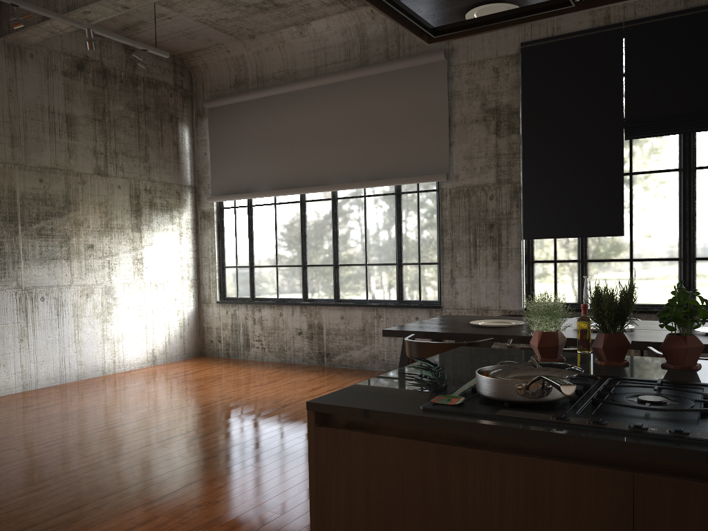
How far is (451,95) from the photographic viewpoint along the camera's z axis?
27.5 ft

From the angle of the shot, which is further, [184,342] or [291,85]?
[184,342]

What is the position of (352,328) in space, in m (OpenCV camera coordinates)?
(-0.02, 0.66, 9.39)

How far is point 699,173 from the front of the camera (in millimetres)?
6997

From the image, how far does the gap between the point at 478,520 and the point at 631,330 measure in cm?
436

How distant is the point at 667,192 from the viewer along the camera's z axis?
7.18m

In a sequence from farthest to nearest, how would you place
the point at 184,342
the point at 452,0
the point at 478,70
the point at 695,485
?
the point at 184,342 → the point at 478,70 → the point at 452,0 → the point at 695,485

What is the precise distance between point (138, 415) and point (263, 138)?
515 centimetres

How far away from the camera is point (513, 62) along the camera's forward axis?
793 centimetres

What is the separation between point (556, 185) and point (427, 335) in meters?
3.30

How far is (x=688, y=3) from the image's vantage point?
6.88m

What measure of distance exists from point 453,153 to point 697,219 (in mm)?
3118

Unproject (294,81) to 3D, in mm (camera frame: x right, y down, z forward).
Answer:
(-923, -3185, 9567)

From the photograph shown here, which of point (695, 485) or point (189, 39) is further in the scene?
point (189, 39)

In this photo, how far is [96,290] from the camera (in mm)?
9211

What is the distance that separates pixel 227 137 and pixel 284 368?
13.4 ft

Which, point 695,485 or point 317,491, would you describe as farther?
point 317,491

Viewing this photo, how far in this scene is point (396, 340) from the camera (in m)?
9.01

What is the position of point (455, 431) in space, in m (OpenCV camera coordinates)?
(0.27, 0.39, 1.63)

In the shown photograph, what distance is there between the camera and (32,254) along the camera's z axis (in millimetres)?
8361

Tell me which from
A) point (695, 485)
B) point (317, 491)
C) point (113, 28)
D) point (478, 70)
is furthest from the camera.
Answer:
point (113, 28)

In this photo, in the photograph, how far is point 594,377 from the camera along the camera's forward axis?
6.77ft

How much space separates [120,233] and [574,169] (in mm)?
6709
